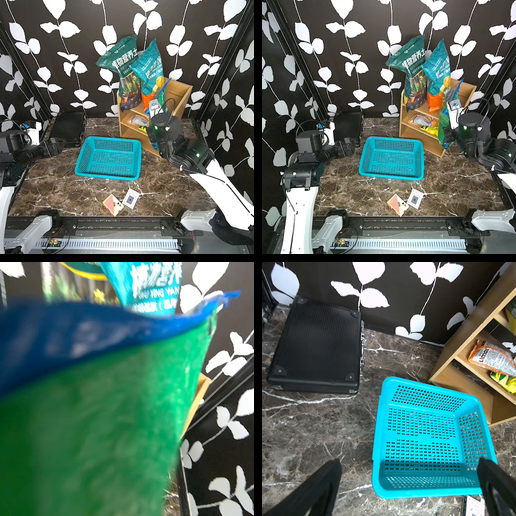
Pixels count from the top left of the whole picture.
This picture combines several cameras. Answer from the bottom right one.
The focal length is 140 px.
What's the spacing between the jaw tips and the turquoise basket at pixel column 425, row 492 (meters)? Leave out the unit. 0.258
